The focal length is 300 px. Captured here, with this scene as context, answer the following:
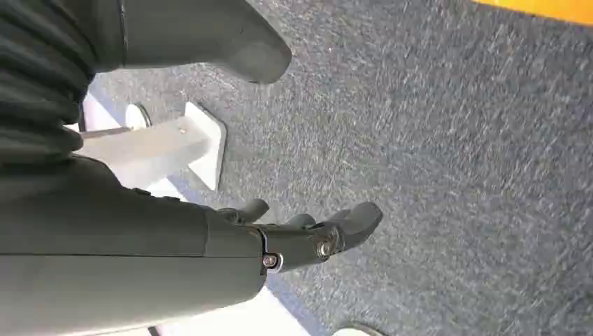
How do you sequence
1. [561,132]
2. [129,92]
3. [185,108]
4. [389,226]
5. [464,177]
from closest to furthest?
[561,132]
[464,177]
[389,226]
[185,108]
[129,92]

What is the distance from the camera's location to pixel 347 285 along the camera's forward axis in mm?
853

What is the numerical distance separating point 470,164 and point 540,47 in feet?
0.697

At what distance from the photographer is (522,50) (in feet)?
1.546

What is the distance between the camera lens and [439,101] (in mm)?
574

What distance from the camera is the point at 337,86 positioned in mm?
723

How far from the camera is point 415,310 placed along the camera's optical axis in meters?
0.717

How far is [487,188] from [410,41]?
0.314m

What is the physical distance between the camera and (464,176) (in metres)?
0.576

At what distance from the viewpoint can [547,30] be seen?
44.7cm

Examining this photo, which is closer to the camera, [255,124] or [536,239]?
[536,239]

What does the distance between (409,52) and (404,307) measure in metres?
0.588

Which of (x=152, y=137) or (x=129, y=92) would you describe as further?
(x=129, y=92)

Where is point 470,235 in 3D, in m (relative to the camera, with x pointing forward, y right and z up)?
(0.593, 0.342, -0.129)

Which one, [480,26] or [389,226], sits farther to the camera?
[389,226]

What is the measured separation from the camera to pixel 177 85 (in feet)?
4.099

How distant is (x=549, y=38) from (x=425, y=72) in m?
0.186

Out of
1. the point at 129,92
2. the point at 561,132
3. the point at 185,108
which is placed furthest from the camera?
the point at 129,92

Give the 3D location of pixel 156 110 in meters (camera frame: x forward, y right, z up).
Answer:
(1.454, -0.678, 0.285)

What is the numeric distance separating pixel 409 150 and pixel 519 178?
0.655 ft

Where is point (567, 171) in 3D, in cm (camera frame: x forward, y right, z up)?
(46.9, 42.4, -0.3)

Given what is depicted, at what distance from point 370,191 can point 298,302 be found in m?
0.525

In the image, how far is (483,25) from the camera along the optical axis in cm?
49.8
